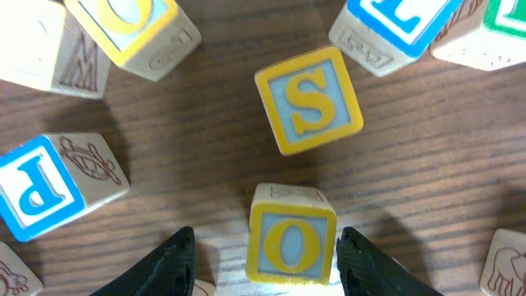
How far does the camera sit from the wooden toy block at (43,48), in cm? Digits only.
9.0
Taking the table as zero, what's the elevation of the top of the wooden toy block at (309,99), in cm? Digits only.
3.0
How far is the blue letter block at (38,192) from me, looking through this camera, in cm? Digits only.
9.4
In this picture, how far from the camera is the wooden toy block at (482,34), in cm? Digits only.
8.9
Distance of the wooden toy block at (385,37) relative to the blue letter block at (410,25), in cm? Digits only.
0.9
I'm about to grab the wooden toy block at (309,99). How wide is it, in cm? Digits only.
2.9
